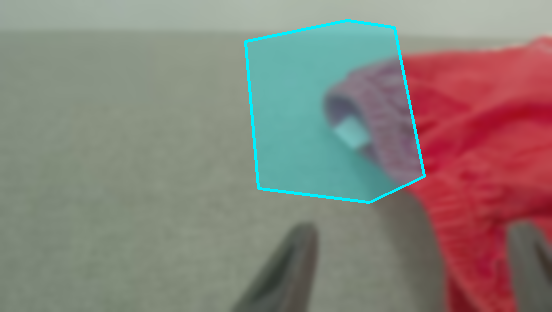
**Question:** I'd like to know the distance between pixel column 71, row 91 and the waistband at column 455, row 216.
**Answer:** ~26.0 cm.

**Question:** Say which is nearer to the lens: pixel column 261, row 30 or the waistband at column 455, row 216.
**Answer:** The waistband at column 455, row 216.

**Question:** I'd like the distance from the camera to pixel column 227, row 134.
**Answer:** ~28.0 cm.

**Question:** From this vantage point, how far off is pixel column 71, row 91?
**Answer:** ~33.5 cm.

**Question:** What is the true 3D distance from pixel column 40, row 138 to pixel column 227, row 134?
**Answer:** ~9.5 cm.

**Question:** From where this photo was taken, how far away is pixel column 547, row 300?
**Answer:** ~7.1 cm.

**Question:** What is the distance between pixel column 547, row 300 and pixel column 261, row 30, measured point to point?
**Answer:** ~60.0 cm.

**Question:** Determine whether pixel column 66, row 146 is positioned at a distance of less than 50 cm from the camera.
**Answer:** Yep.

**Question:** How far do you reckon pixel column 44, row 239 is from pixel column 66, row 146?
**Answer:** ~6.8 cm.

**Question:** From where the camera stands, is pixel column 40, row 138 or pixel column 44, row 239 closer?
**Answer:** Pixel column 44, row 239.

